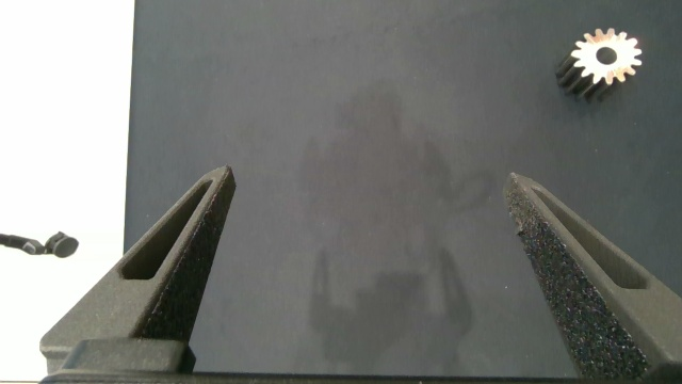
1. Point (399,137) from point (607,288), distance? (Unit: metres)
0.261
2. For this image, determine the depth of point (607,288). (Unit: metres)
0.077
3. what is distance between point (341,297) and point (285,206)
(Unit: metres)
0.098
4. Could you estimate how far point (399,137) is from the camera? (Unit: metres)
0.327
